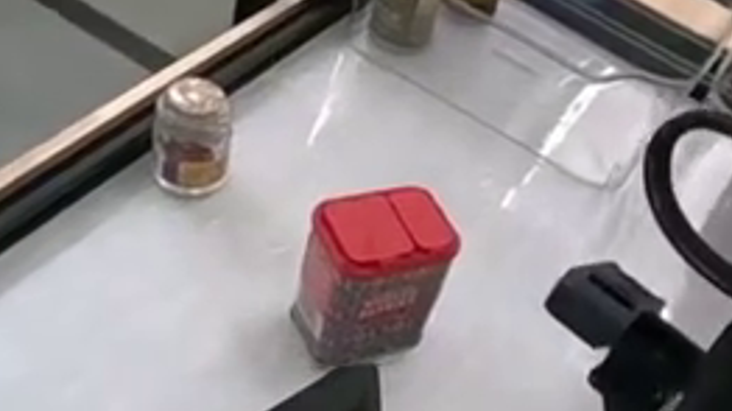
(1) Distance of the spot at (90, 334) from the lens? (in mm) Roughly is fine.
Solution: around 467 mm
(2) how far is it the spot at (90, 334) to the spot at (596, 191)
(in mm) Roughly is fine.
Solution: around 338 mm
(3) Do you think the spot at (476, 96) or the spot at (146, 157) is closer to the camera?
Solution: the spot at (146, 157)
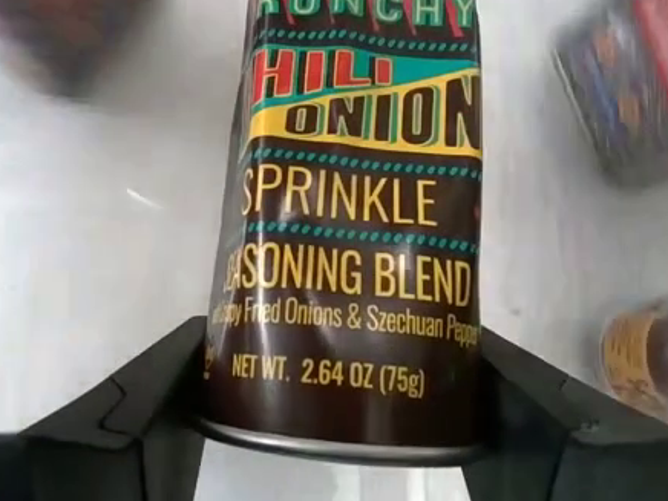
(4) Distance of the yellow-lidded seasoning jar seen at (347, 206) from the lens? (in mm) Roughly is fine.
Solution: around 78 mm
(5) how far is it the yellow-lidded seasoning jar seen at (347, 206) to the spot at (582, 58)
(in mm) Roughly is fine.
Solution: around 145 mm
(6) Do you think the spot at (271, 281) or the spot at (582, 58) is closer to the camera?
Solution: the spot at (271, 281)
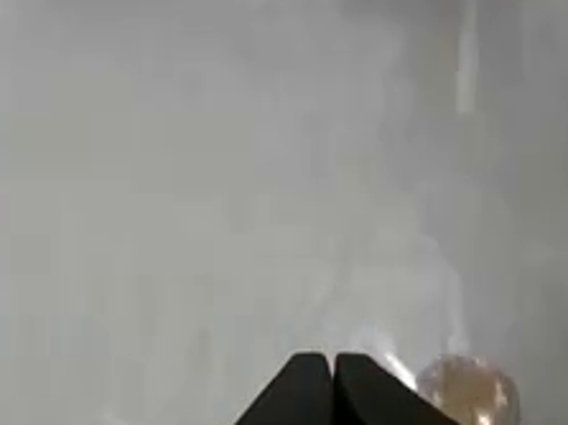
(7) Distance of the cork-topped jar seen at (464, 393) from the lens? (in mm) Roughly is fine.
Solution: around 286 mm
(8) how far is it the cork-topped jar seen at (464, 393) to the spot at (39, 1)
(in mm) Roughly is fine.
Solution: around 352 mm
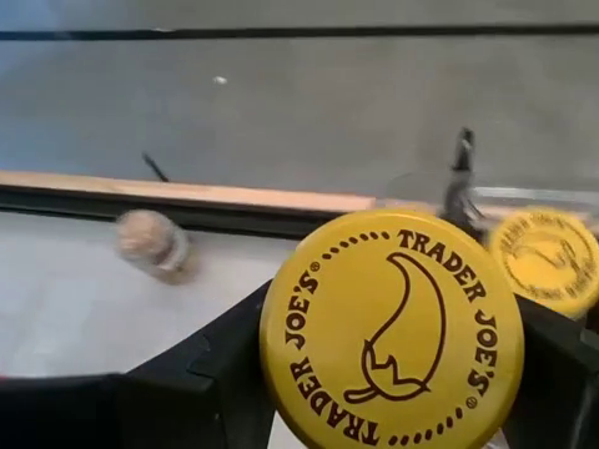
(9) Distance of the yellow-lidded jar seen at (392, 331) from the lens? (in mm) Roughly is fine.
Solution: around 73 mm
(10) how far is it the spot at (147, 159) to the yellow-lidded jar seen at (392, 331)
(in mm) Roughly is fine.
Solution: around 1674 mm
